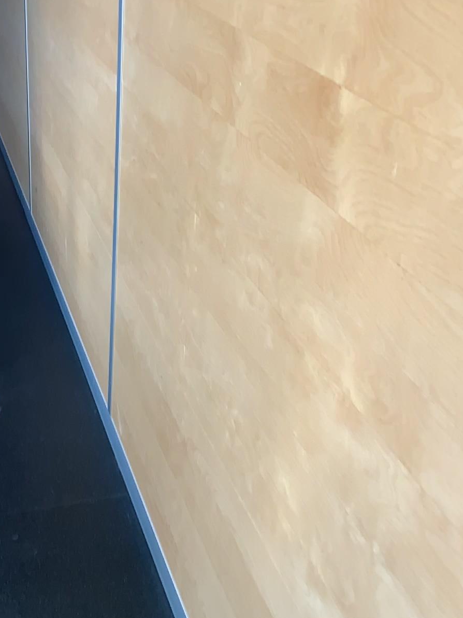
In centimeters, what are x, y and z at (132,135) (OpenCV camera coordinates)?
(-23, -41, 195)

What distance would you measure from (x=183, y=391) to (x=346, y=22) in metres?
0.93

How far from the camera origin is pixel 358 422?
102 cm

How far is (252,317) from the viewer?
133 centimetres

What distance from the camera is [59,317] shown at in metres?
3.08

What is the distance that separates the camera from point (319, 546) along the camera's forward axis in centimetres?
116

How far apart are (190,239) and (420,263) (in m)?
0.77

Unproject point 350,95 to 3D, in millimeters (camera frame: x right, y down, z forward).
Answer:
(138, -248, 970)

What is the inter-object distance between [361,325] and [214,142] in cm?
55

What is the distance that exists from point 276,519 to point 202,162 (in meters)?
0.63

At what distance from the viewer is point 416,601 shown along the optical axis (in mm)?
928

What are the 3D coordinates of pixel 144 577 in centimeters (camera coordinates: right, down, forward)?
(-21, 64, 200)

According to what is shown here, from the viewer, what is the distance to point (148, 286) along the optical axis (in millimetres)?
1913

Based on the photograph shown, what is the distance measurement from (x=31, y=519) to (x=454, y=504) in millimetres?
1534

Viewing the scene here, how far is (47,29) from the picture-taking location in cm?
301

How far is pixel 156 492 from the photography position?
1.97m

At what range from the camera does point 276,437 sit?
1273 mm
